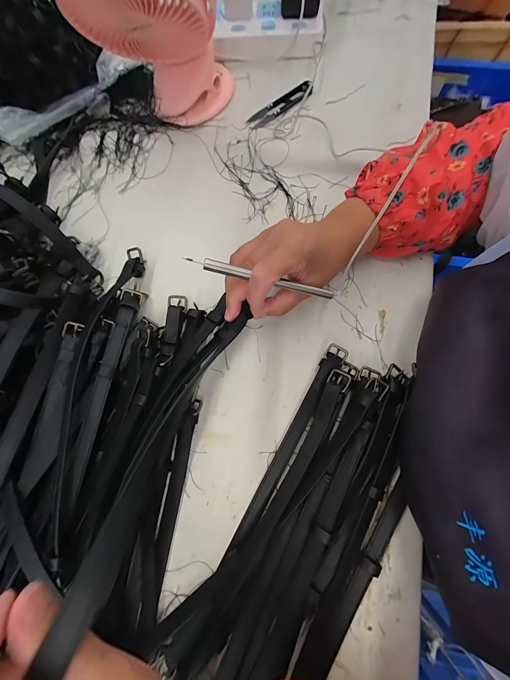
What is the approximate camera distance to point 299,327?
0.322m

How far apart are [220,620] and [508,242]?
15.70 inches

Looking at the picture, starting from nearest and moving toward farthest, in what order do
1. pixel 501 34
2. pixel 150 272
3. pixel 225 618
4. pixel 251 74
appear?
1. pixel 225 618
2. pixel 150 272
3. pixel 251 74
4. pixel 501 34

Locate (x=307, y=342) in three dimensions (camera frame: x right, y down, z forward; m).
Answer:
(0.059, 0.003, 0.320)

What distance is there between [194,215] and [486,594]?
421mm

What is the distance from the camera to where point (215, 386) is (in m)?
0.318

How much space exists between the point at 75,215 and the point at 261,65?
0.321m

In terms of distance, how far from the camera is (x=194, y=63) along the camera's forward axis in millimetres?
327

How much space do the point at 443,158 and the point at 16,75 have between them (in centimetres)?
50.8

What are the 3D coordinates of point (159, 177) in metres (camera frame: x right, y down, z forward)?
(-0.123, -0.209, 0.364)

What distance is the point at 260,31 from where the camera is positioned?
0.368 m

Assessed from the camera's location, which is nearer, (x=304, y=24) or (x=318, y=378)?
(x=318, y=378)

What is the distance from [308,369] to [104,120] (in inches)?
16.74

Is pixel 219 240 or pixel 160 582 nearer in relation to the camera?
pixel 160 582

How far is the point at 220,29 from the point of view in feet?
1.256

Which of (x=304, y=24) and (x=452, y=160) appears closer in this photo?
(x=452, y=160)

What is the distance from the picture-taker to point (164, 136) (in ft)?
1.196

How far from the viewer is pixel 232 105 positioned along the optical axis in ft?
1.246

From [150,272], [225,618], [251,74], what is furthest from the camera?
[251,74]

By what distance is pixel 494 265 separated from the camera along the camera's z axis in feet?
0.717

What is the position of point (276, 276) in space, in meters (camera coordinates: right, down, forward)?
(0.018, -0.052, 0.232)

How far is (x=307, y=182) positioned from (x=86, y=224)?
0.939 feet

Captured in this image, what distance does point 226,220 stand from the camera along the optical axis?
14.04 inches
